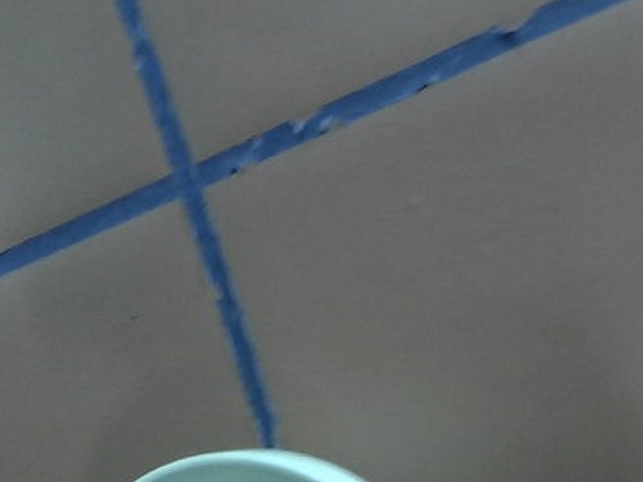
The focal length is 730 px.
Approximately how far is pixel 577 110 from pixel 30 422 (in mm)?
251

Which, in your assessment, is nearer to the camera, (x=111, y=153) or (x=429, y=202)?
(x=429, y=202)

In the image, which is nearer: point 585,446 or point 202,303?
point 585,446

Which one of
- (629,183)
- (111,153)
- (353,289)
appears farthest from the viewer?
(111,153)

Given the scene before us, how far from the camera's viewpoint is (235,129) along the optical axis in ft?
0.93

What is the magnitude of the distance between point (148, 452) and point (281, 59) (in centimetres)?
16.5

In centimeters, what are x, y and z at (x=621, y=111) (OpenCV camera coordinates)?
(9.9, -4.3, 24.4)

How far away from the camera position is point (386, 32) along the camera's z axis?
267mm

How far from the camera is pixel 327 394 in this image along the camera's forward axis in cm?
27.3

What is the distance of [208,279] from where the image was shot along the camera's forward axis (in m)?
0.29

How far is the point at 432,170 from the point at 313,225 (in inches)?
1.91

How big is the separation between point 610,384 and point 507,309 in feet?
0.14

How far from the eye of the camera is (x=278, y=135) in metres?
0.28

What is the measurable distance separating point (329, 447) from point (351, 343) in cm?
4.1

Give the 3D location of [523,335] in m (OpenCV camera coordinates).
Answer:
(0.070, 0.033, 0.253)

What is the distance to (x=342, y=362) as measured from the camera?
27.2 centimetres

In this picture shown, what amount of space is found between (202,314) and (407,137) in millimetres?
105

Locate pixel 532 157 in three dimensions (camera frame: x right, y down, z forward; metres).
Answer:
(0.072, -0.028, 0.252)

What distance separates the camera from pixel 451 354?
0.852 feet

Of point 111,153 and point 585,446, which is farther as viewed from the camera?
point 111,153

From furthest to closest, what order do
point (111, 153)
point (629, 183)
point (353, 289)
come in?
1. point (111, 153)
2. point (353, 289)
3. point (629, 183)

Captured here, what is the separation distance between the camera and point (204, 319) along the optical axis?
28.8 centimetres

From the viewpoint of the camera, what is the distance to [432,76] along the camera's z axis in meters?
0.26
